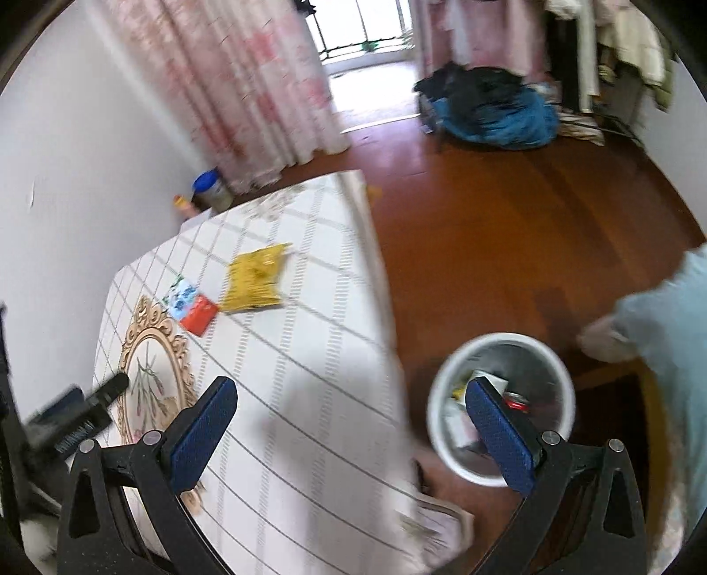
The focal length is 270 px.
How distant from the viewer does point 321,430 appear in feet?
0.78

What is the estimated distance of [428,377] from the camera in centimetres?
64.2

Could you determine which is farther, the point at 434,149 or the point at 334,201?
the point at 434,149

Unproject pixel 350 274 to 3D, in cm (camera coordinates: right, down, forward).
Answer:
(-0.1, -3.0, 30.4)

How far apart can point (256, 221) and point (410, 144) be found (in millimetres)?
962

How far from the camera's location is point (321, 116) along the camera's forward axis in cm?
97.1

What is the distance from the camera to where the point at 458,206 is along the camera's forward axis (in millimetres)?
843

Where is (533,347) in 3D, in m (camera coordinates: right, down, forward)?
(0.297, 0.077, 0.370)

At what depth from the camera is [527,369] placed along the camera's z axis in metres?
0.41

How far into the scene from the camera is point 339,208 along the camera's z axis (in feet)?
1.17

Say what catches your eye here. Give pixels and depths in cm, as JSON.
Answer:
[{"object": "white round bin", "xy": [561, 376], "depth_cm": 33.3}, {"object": "yellow wrapper", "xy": [256, 279], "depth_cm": 27.8}, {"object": "brown wooden floor", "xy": [508, 230], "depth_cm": 76.2}, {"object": "cloth", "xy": [309, 398], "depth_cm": 25.3}, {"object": "packet", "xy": [192, 305], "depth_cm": 30.0}]

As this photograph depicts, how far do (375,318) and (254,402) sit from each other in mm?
157

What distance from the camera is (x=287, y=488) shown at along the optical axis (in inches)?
8.53

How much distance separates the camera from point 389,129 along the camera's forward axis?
113.4cm

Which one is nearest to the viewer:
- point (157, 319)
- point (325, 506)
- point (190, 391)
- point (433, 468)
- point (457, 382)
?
point (325, 506)

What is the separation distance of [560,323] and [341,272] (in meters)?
0.68

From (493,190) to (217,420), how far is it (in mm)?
1048

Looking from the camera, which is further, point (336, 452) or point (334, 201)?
point (334, 201)
